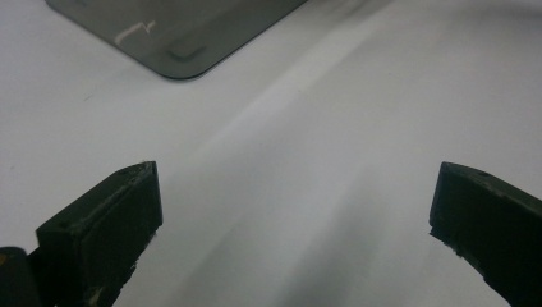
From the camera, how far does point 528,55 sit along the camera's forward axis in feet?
0.743

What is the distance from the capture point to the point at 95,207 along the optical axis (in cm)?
6.3

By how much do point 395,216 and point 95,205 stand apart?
12.7 cm

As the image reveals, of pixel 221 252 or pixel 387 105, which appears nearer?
pixel 221 252

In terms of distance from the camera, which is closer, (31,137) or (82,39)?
(31,137)

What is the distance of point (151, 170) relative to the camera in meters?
0.085

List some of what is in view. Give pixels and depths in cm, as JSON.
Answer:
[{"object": "box", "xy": [177, 39], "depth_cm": 20.3}]

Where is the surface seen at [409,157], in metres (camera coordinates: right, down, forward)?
(0.080, 0.003, 0.157)

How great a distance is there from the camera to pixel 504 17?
0.260 meters

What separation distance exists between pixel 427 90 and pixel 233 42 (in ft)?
0.466

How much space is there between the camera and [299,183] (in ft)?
0.468

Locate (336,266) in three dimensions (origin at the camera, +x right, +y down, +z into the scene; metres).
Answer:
(0.029, 0.050, 0.121)

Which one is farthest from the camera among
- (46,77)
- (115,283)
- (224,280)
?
(46,77)

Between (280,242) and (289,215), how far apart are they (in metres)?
0.014

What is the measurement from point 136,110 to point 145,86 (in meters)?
0.021

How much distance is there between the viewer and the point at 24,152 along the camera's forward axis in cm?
14.1

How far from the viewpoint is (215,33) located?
209mm

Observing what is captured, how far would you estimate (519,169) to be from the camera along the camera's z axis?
0.520 feet
